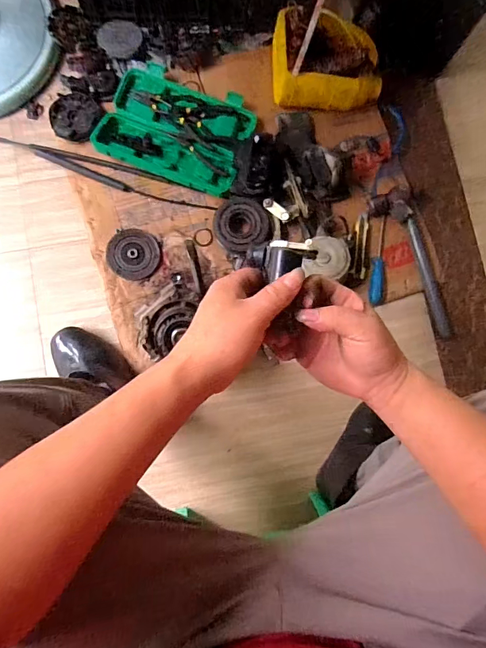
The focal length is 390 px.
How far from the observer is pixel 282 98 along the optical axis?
81.8 cm

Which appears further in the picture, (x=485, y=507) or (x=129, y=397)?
(x=485, y=507)

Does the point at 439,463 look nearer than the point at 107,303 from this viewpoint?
Yes

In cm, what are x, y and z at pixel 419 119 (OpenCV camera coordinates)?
(40.0, -46.4, 87.9)

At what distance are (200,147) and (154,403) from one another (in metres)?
0.684

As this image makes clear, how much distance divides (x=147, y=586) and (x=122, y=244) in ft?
2.023

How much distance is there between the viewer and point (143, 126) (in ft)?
2.694

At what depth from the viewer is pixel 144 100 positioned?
83.6 cm

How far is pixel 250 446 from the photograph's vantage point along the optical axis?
79.1 centimetres

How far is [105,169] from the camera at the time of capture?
0.815 m

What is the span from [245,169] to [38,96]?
502 mm

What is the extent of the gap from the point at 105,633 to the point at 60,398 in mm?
213

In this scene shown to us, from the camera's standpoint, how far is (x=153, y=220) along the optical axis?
0.818 m

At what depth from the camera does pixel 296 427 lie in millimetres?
822

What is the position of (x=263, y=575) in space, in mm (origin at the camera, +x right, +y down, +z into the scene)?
(21, 257, 395)

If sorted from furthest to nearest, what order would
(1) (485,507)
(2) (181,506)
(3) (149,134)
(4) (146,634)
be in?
1. (3) (149,134)
2. (2) (181,506)
3. (4) (146,634)
4. (1) (485,507)

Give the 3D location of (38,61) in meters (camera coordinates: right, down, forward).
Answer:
(-0.443, -0.569, 0.837)

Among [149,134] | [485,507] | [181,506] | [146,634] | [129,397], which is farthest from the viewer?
[149,134]

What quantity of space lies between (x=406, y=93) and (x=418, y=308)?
481mm

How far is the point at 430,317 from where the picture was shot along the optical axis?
833mm

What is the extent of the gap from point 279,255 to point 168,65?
754 mm

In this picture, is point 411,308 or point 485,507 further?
point 411,308

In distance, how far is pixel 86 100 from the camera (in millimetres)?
825
